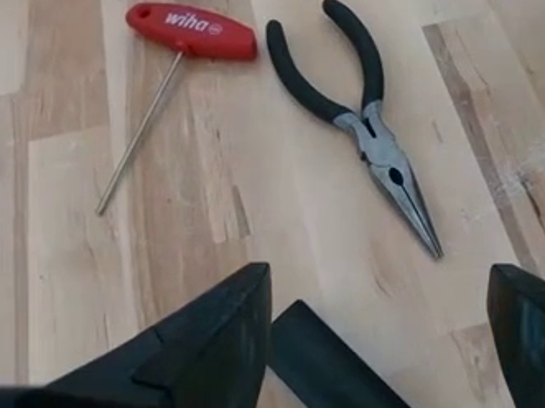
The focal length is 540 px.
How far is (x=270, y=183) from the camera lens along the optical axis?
0.27m

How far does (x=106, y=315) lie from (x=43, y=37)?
6.93 inches

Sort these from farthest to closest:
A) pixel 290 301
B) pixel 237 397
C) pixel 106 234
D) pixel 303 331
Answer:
1. pixel 106 234
2. pixel 290 301
3. pixel 303 331
4. pixel 237 397

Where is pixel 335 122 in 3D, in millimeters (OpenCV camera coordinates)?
(32, -41, 268)

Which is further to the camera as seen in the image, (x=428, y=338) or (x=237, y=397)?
(x=428, y=338)

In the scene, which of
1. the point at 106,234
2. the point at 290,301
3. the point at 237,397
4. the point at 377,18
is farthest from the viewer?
the point at 377,18

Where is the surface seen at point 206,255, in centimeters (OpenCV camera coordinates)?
(-3.0, 2.4, 25.5)

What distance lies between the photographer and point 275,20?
308 mm

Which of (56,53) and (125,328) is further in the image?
(56,53)

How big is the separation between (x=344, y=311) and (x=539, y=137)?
0.13 m

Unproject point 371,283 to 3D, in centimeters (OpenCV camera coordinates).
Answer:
(4.5, 3.6, 23.9)

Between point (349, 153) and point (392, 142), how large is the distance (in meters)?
0.02

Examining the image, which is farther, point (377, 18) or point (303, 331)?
point (377, 18)

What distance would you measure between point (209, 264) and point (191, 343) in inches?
7.20

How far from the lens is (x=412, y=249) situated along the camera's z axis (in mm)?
242

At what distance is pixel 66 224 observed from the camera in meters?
0.27

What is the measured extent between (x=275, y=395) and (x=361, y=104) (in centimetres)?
14.6

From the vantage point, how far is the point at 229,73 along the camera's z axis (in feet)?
0.97

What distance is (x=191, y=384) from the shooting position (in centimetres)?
6.4

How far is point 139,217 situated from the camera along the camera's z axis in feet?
0.88

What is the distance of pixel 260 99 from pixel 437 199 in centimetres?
10.8

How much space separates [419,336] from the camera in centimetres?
22.6

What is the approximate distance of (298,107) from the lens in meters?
0.28
